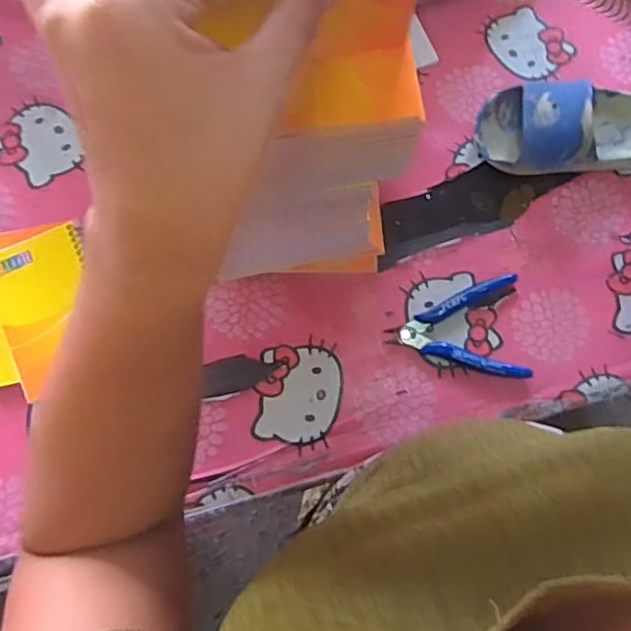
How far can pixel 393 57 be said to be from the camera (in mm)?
258

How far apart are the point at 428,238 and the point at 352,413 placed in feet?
0.543

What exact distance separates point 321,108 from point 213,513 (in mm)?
354

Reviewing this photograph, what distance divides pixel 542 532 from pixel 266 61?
7.78 inches

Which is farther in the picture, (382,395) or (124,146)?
(382,395)

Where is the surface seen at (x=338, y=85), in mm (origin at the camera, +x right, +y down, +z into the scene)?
(11, -105, 261)

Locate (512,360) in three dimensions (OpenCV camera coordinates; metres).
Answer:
(0.170, 0.037, 0.501)

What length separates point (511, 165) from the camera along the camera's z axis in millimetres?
513

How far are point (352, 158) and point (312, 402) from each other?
0.259 m

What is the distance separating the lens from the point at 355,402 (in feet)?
1.675

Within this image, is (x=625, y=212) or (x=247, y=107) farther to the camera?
(x=625, y=212)

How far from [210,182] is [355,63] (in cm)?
11.1

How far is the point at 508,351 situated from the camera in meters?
0.502

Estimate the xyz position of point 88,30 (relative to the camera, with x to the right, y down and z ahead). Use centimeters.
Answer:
(-6.1, -7.8, 16.3)

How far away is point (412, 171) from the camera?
0.536m

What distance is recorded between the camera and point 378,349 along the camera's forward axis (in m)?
0.513

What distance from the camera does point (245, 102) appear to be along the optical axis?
18.8 cm

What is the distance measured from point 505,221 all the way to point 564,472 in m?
0.323

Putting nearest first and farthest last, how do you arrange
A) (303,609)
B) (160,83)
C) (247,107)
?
1. (160,83)
2. (247,107)
3. (303,609)

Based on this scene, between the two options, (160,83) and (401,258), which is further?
(401,258)

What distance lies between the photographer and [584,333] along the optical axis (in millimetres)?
498

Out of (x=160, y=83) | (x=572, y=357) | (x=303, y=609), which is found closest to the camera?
(x=160, y=83)

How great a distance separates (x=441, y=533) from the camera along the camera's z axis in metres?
0.241
